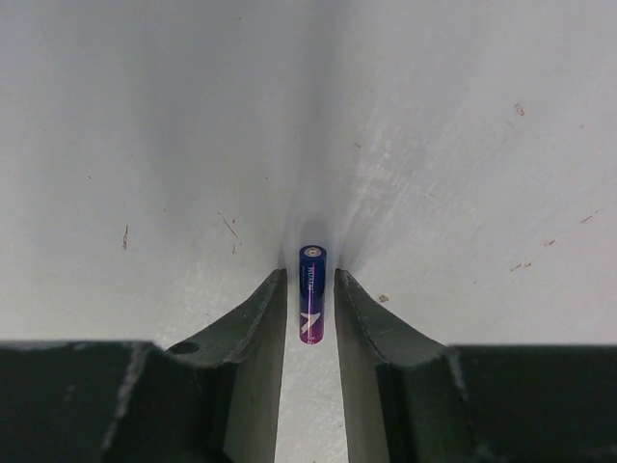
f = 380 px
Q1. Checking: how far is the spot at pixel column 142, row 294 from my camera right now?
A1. ~15.3 centimetres.

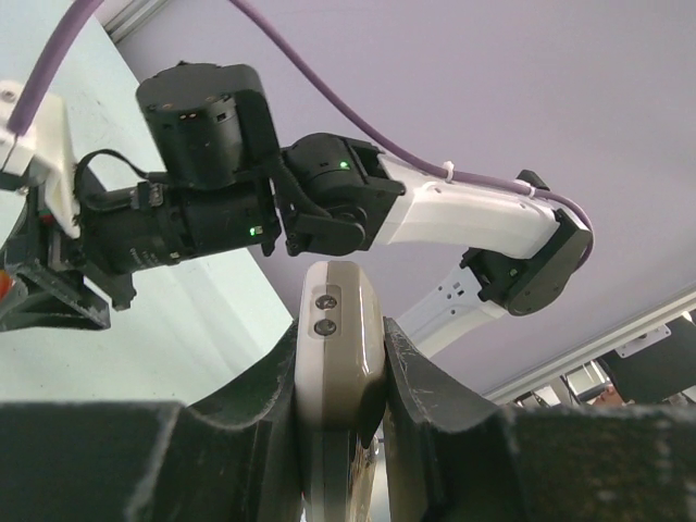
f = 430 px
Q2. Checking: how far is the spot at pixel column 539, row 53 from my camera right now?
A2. ~73.2 centimetres.

